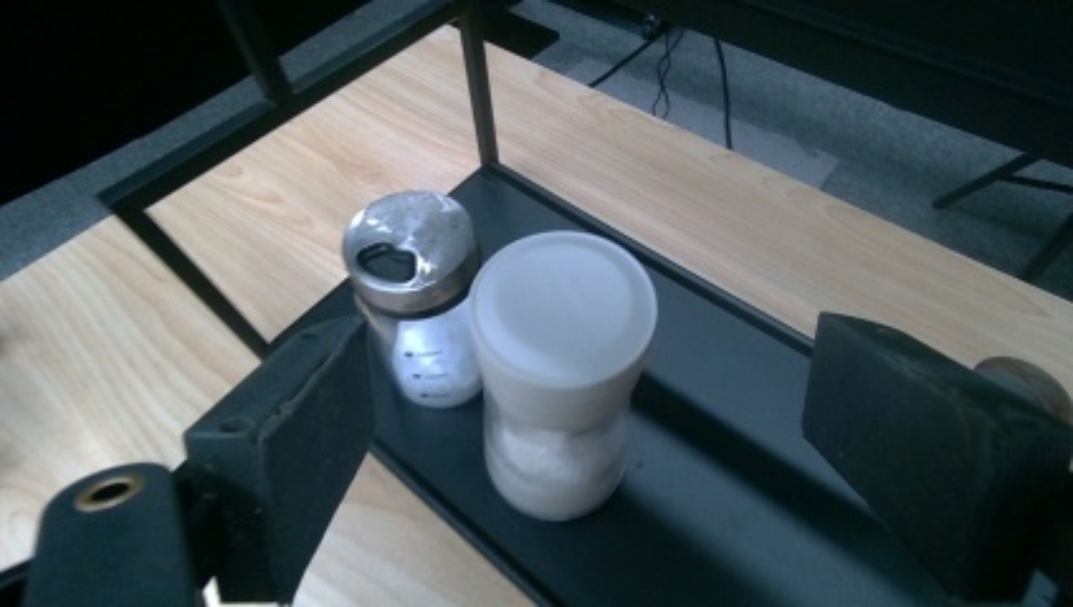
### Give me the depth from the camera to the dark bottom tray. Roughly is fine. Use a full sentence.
The dark bottom tray has a depth from the camera of 280 millimetres.

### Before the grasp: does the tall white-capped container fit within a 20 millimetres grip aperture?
No

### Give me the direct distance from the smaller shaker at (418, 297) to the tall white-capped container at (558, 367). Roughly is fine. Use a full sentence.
The actual distance between the smaller shaker and the tall white-capped container is close to 81 millimetres.

